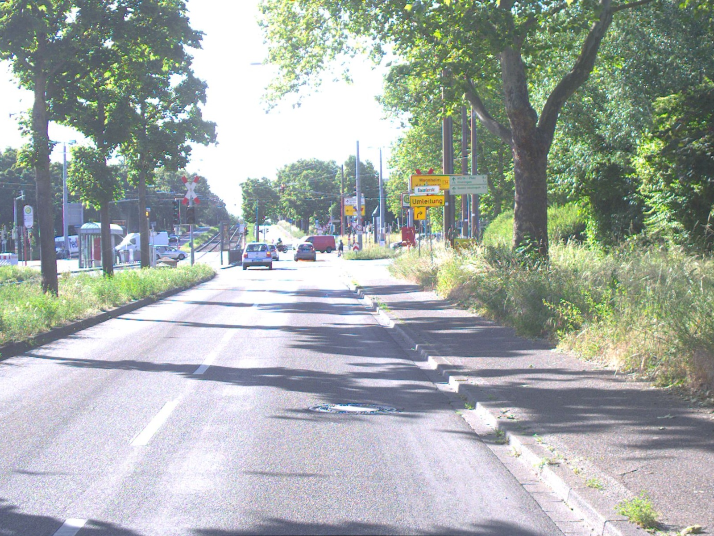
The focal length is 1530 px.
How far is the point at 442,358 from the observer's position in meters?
19.1

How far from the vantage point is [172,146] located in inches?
1996

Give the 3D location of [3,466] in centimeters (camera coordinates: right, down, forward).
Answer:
(-238, 133, 1025)

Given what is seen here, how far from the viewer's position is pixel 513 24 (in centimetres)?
2791

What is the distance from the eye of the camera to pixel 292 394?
48.4 feet

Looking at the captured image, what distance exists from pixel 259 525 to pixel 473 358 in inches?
410

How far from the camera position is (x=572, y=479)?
9217mm

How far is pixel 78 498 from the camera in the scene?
893 cm

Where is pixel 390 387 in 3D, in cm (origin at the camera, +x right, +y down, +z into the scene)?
(34, 121, 1570)

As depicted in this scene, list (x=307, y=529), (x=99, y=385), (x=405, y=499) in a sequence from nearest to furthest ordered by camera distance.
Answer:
(x=307, y=529), (x=405, y=499), (x=99, y=385)

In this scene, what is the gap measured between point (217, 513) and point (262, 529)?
2.05ft

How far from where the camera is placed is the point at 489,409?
13554 millimetres

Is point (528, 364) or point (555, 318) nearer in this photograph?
point (528, 364)

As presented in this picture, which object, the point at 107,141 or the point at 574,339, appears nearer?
the point at 574,339

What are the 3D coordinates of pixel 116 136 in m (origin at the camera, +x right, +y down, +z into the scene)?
(-6.75, -3.68, 42.87)

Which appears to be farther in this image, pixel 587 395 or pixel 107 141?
pixel 107 141

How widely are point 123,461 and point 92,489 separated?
120 cm

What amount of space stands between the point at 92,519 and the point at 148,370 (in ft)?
30.6

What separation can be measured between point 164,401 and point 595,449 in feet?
16.6

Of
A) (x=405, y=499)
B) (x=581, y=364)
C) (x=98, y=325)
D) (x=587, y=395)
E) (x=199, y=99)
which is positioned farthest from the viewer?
(x=199, y=99)

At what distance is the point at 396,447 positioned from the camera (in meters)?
11.2

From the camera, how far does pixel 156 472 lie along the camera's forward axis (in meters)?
9.97

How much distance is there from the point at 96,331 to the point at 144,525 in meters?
17.8
